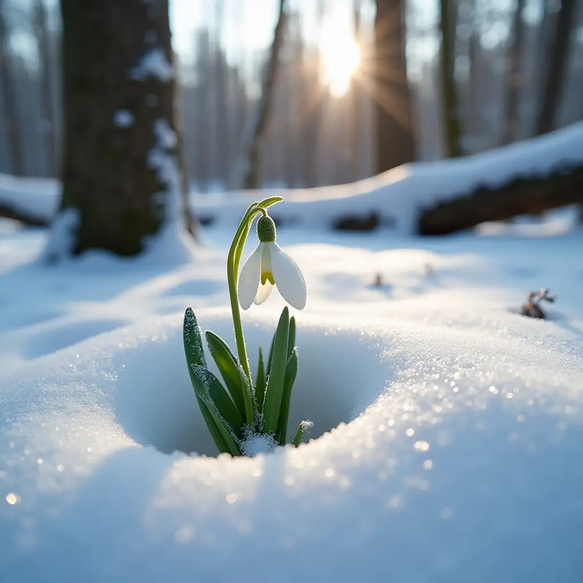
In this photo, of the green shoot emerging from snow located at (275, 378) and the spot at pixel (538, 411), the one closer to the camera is the spot at pixel (538, 411).
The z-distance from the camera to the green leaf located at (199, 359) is 8.3 in.
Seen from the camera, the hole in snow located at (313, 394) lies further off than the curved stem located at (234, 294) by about 1.4 in.
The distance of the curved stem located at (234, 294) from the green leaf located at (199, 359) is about 1.0 in.
